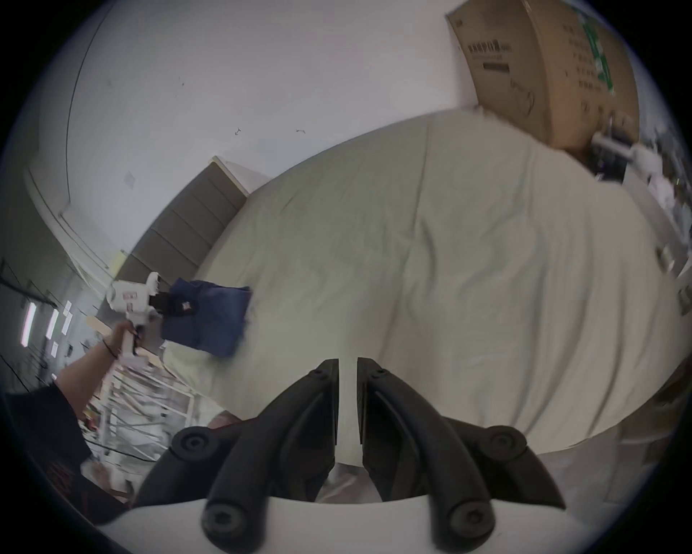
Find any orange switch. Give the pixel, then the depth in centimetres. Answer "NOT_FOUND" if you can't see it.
NOT_FOUND
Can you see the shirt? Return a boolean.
true
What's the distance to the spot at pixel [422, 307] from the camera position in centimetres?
The camera is 26.3 centimeters from the spot at pixel [422, 307].
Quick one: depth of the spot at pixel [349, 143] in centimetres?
Depth: 87.1 centimeters.
